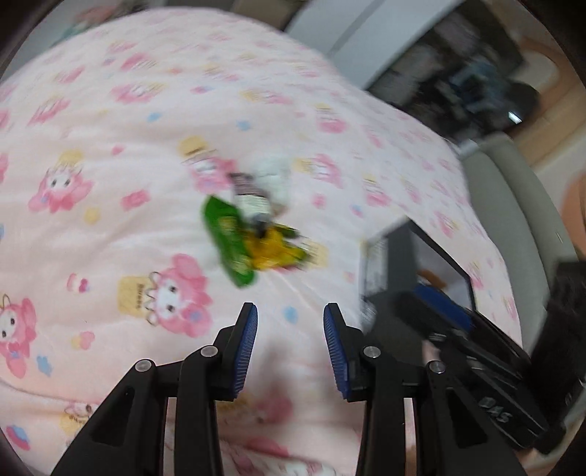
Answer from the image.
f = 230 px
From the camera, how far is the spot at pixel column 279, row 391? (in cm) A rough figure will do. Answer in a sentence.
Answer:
Measured from the camera, the spot at pixel column 279, row 391 is 20 centimetres away.
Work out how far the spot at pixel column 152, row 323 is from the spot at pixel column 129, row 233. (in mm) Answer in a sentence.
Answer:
The real-world distance between the spot at pixel column 152, row 323 and the spot at pixel column 129, row 233 is approximately 94 millimetres.
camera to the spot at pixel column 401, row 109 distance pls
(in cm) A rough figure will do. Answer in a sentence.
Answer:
Relative to the camera, the spot at pixel column 401, row 109 sits at a depth of 145 centimetres.
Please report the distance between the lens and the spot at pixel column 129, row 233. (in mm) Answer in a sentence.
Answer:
From where the picture was taken, the spot at pixel column 129, row 233 is about 189 millimetres away.
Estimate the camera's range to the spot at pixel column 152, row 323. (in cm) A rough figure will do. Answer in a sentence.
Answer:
The spot at pixel column 152, row 323 lies at roughly 17 centimetres from the camera.
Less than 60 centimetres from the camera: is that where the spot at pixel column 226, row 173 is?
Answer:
Yes.
